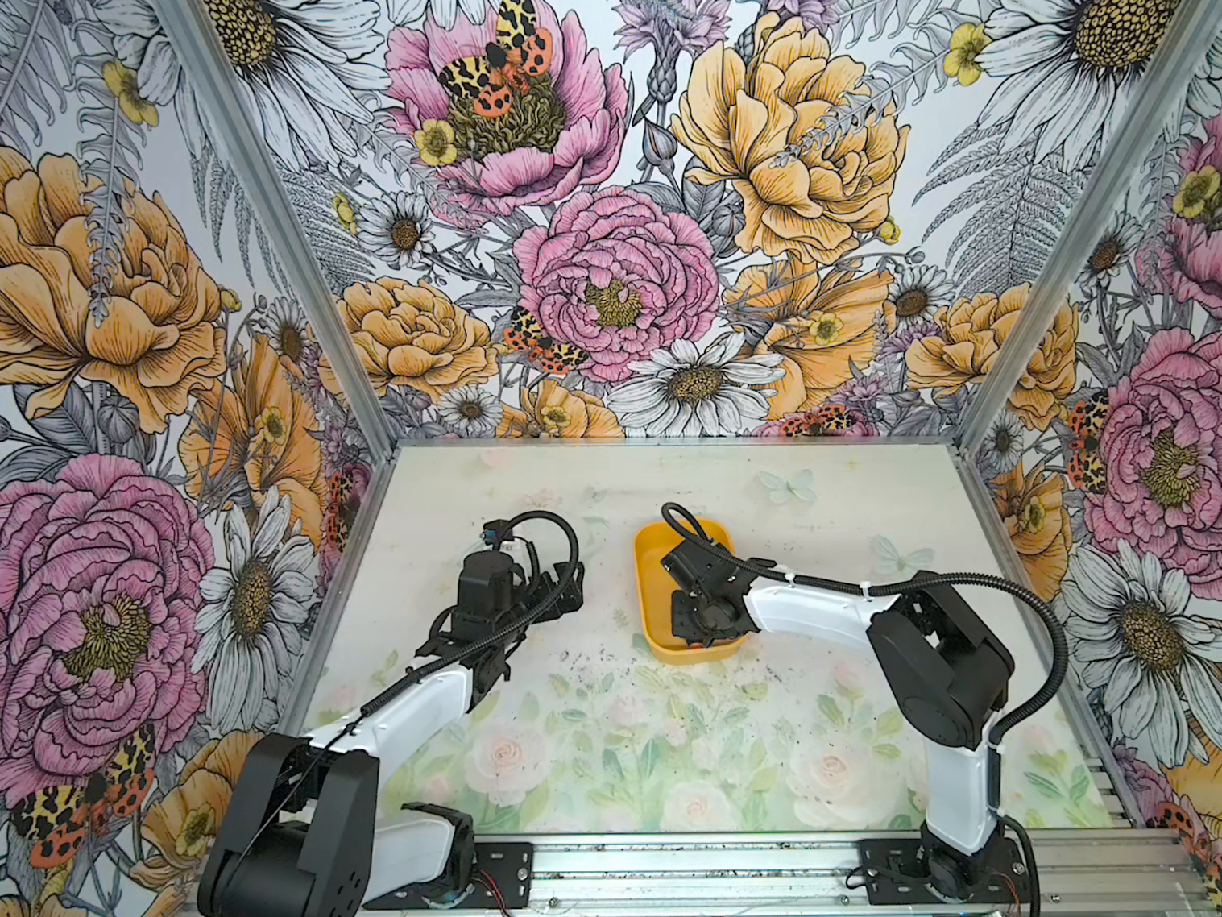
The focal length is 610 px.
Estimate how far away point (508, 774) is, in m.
0.838
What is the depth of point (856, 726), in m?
0.878
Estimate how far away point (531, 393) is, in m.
1.195
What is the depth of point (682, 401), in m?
1.211
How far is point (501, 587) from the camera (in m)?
0.700
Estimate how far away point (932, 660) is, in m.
0.514
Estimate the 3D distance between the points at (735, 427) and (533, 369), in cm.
42.2
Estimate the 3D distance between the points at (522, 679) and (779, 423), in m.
0.706
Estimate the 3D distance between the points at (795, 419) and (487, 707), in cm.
79.2
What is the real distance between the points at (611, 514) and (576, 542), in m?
0.421
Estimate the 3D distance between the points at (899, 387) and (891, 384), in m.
0.022
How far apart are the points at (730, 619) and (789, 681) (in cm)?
28.0
